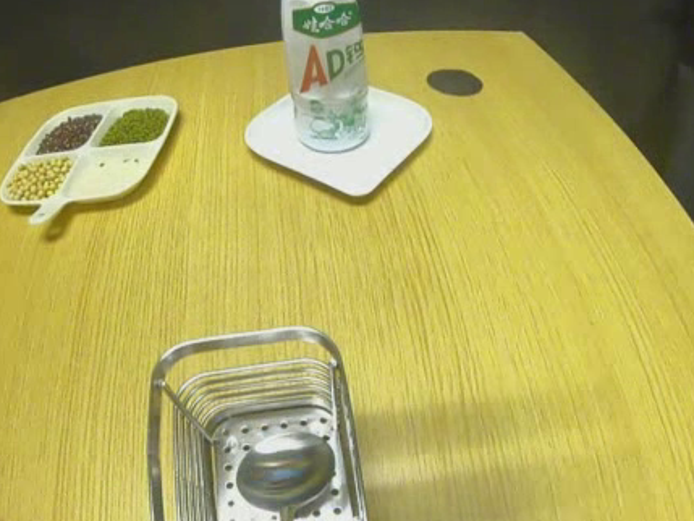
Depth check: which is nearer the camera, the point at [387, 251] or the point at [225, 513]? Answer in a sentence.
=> The point at [225, 513] is in front.
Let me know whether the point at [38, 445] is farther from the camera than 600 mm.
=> no
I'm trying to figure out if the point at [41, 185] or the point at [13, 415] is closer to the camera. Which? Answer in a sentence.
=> The point at [13, 415] is in front.
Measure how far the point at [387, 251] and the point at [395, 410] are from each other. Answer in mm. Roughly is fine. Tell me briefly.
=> ~136 mm
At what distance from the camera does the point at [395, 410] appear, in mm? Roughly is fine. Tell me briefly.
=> 285 mm from the camera.
